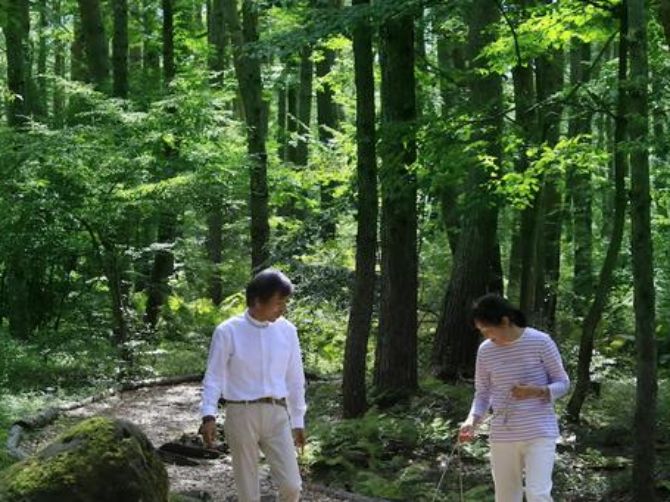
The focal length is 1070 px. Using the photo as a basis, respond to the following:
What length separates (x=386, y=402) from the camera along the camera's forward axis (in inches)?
609

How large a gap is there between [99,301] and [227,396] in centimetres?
1614

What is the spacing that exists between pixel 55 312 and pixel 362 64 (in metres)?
10.9

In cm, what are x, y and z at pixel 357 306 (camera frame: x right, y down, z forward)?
(31, 80, 1533)

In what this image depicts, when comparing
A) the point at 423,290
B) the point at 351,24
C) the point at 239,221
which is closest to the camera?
the point at 351,24

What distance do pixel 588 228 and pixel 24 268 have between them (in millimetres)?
14151

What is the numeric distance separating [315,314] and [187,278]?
4839 mm

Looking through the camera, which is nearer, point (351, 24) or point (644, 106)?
point (644, 106)

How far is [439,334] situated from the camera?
17364 mm

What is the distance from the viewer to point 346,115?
40315mm

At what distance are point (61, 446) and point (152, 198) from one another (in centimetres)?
1487

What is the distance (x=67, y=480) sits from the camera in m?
6.06

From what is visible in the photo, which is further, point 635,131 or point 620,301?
point 620,301

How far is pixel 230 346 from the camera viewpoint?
7512mm

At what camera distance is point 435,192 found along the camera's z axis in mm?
15385

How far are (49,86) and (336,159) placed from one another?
733 inches

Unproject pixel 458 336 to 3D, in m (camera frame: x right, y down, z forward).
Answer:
(1.95, 1.35, 17.07)

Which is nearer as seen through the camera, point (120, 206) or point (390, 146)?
point (390, 146)

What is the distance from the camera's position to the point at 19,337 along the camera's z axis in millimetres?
21545

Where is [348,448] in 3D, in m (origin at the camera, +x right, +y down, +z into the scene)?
(0.17, 2.57, 13.92)

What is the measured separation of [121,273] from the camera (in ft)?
75.9

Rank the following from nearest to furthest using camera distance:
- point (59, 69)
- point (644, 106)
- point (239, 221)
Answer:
point (644, 106) → point (239, 221) → point (59, 69)

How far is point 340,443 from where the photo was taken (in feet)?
46.4
